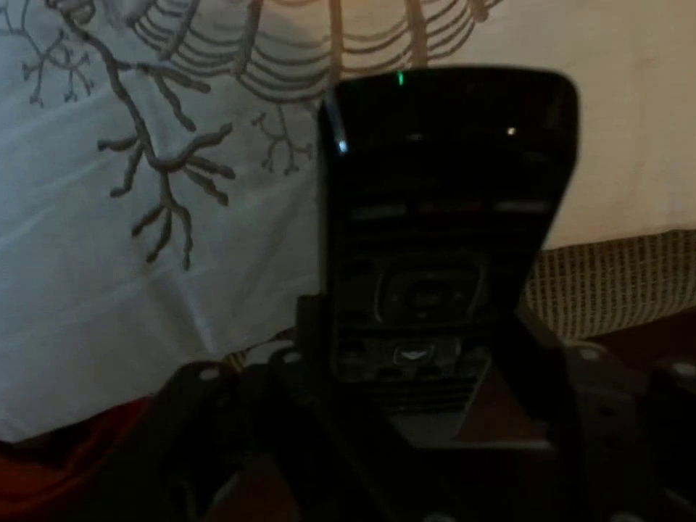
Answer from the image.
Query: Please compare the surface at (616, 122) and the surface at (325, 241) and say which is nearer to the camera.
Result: The surface at (325, 241)
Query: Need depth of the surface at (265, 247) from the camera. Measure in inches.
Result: 8.8in
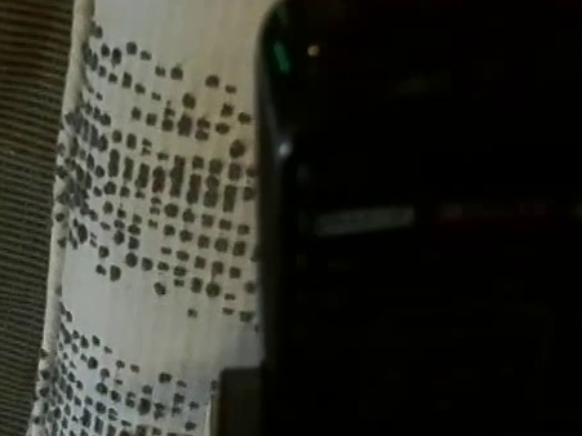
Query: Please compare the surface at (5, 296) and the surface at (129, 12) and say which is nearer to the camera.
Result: The surface at (129, 12)
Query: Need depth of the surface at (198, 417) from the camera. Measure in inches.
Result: 14.6in
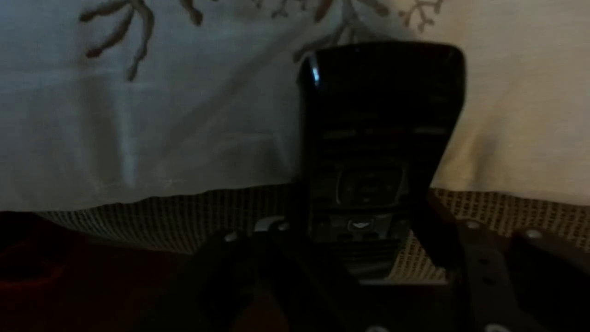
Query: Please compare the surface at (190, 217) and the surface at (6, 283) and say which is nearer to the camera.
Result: The surface at (190, 217)
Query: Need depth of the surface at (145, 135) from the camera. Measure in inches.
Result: 5.4in
